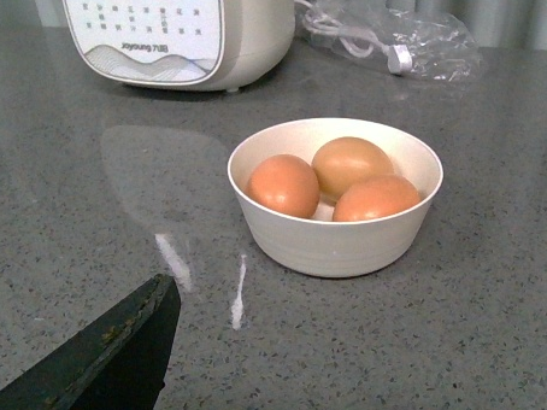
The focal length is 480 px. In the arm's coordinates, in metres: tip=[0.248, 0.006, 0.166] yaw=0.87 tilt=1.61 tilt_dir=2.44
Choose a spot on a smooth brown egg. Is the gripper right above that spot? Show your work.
Smooth brown egg: pixel (380, 197)
Where the gripper would land: below the picture
Offset right in the picture ≈ 0.018 m
Offset up in the picture ≈ 0.135 m
Picture right, in the arm's axes = (cos(yaw), sin(yaw)) = (cos(0.87), sin(0.87)) = (0.645, 0.764)
Picture up, in the arm's axes = (-sin(yaw), cos(yaw)) = (-0.764, 0.645)
Move = offset right · picture right + offset up · picture up = 0.018 · (0.645, 0.764) + 0.135 · (-0.764, 0.645) = (-0.092, 0.101) m
Goal = tip + move = (0.248, 0.006) + (-0.092, 0.101) = (0.156, 0.107) m
Distance to move = √((-0.092)² + 0.101²) = 0.137 m
Lined up (within 0.02 m)? 0.137 ≥ 0.02, so no
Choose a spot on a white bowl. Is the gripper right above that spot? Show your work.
White bowl: pixel (318, 247)
Where the gripper would land: below the picture
Offset right in the picture ≈ -0.014 m
Offset up in the picture ≈ 0.111 m
Picture right, in the arm's axes = (cos(yaw), sin(yaw)) = (cos(0.87), sin(0.87)) = (0.645, 0.764)
Picture up, in the arm's axes = (-sin(yaw), cos(yaw)) = (-0.764, 0.645)
Move = offset right · picture right + offset up · picture up = -0.014 · (0.645, 0.764) + 0.111 · (-0.764, 0.645) = (-0.094, 0.061) m
Goal = tip + move = (0.248, 0.006) + (-0.094, 0.061) = (0.154, 0.067) m
Distance to move = √((-0.094)² + 0.061²) = 0.112 m
Lined up (within 0.02 m)? 0.112 ≥ 0.02, so no
